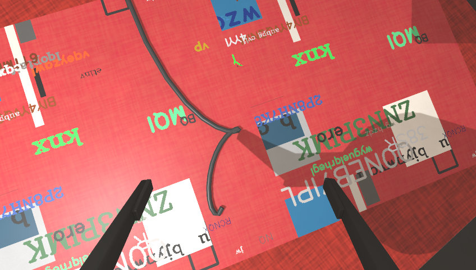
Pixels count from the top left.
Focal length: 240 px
Q: Does aligning the hand with the spot at pixel (469, 106) involve moving right? Reply YES or NO.
A: YES
Q: How far ahead of your fingertips is the spot at pixel (154, 20), counting only the way the gripper faces? Reply in plain English.
A: The approach depth from the fingertips to the spot at pixel (154, 20) is about 17.0 cm.
Q: Calculate the gripper-frame translation, excluding approach, that aligns the gripper with the spot at pixel (154, 20). Reply in plain English.
A: For the TCP to aim directly at the spot at pixel (154, 20), the required in-plane correction is 8.6 cm left and 7.2 cm up.
Q: Exercise: find the lateral displacement from the fingertips to the spot at pixel (110, 129). Reply in plain English.
A: The off-center distance of the spot at pixel (110, 129) from the gripper centerline is 12.6 cm left.
